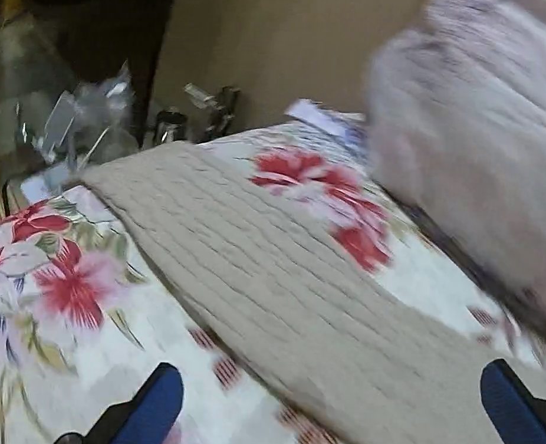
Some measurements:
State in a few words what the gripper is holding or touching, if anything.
Nothing visibly held between the tips
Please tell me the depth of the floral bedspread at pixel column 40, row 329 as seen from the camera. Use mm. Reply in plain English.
Its depth is about 133 millimeters.
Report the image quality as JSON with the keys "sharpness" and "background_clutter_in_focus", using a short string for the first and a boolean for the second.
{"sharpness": "soft and blurry", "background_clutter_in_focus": false}
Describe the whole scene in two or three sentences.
A long beige ribbed cloth lies diagonally across a white fabric printed with red and pink flowers and green leaves. A pale, blurry, bulky object sits at the upper right, and clear and metallic-looking items are cluttered at the upper left. Two dark rounded gripper tips show at the bottom left and right edges.
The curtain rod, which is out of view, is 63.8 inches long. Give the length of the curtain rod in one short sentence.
The curtain rod is 63.8 inches long.
